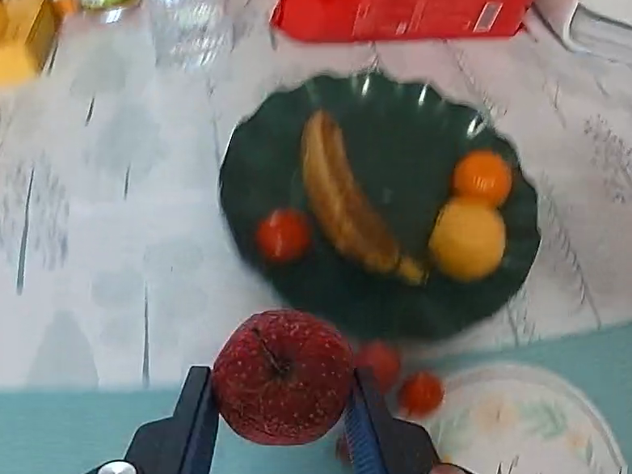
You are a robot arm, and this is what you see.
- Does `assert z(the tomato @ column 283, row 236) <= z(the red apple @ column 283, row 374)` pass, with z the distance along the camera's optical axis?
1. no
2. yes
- 1
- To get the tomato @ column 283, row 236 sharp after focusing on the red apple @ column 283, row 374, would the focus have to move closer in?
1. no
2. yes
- 1
